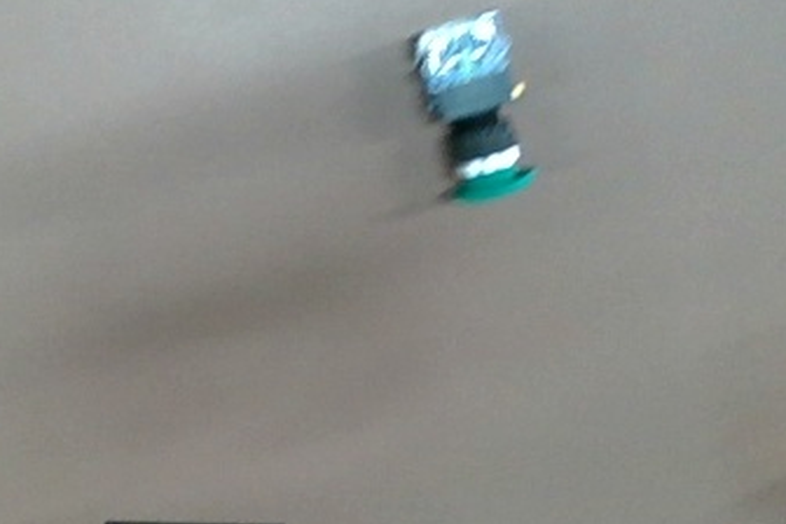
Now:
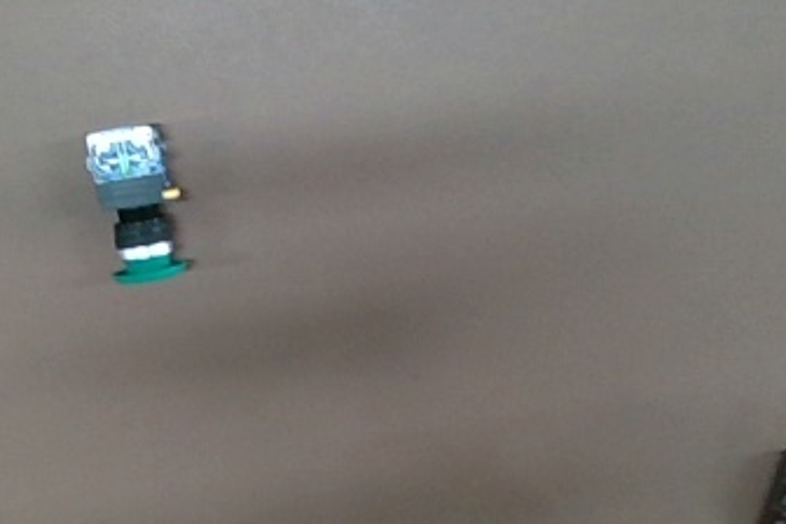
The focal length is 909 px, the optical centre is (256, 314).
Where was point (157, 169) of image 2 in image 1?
[503, 64]
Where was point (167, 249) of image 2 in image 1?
[517, 155]
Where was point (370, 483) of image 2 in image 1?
[734, 390]
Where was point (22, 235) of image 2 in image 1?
[330, 168]
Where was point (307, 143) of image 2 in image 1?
[652, 13]
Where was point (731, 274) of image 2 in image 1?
out of view
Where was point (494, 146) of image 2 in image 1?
out of view
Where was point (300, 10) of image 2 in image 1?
out of view
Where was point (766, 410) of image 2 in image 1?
out of view
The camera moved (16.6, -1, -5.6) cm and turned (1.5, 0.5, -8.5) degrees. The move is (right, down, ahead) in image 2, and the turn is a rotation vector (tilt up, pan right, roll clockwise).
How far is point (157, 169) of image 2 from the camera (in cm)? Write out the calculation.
Same point in image 1: (503, 64)
Lens distortion: small
Without the rotation = (503, 64) rotated by (-1.5, -0.5, 8.5) degrees = (525, 128)
Shift in x = 525 - 157 = 368 px
Pixels from centre = 525 - 256 = 269 px
Depth = (focal length * move right - pixels from centre * move ahead) / shift = (909 * 16.6 - 269 * (-5.6)) / 368 = (15089.4 - (-1506.4)) / 368 = 16595.8 / 368 = 45.1 cm
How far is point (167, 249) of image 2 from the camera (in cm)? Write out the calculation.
Same point in image 1: (517, 155)
Lens distortion: small
Without the rotation = (517, 155) rotated by (-1.5, -0.5, 8.5) degrees = (526, 219)
Shift in x = 526 - 167 = 359 px
Pixels from centre = 526 - 256 = 270 px
Depth = (focal length * move right - pixels from centre * move ahead) / shift = (909 * 16.6 - 270 * (-5.6)) / 359 = (15089.4 - (-1512)) / 359 = 16601.4 / 359 = 46.2 cm
